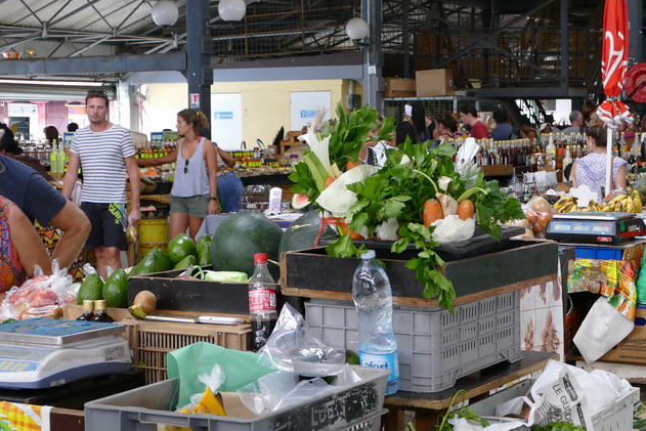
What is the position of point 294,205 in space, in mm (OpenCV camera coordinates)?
(-87, -31, 3575)

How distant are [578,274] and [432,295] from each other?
107 inches

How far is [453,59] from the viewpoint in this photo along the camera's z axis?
1964cm

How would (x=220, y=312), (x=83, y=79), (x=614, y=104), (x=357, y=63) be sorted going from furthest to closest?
(x=83, y=79), (x=357, y=63), (x=614, y=104), (x=220, y=312)

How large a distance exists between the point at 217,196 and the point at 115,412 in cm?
748

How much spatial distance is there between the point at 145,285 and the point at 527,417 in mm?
1291

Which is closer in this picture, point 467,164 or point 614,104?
point 467,164

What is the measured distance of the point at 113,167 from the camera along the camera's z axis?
9.17m

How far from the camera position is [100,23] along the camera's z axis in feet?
82.7

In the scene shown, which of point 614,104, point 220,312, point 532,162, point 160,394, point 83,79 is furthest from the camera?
point 83,79

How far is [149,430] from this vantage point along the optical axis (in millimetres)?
2749

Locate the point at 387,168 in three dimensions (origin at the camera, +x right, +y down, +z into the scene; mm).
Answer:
(186, -135, 3360)

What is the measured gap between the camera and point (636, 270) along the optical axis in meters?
5.60

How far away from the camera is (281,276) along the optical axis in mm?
3514

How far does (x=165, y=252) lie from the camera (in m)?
4.13

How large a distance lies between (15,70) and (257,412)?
21359 mm

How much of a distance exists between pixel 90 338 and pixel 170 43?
2410cm

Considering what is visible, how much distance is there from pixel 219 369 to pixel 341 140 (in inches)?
33.2

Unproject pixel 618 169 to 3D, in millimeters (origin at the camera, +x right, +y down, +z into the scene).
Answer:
(2441, -381, 9552)

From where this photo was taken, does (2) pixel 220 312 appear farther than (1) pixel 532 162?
No

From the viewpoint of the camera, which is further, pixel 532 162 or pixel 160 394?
pixel 532 162

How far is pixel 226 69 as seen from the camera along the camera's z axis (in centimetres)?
2630

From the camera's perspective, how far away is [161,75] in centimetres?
2920
